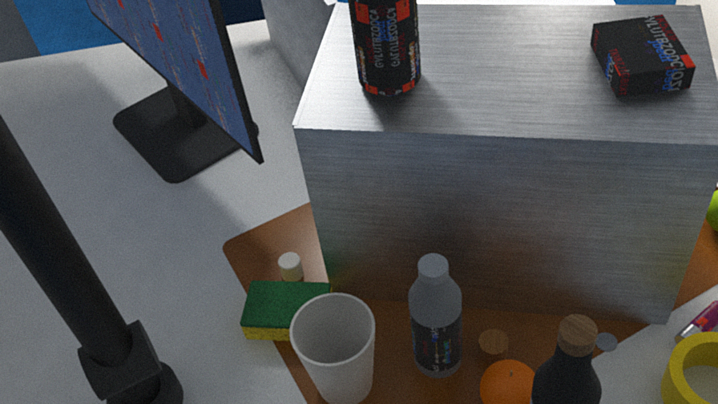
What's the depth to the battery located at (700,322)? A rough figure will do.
82cm.
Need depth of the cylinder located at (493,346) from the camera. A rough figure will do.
82cm.
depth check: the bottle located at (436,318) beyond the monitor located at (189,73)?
No.
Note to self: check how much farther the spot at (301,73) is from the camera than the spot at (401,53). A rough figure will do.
47cm.
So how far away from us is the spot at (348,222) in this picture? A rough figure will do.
81cm.
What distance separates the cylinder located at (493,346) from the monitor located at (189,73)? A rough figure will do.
53cm.
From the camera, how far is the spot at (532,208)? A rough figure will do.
74cm.
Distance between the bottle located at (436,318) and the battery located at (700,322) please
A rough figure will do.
31cm.
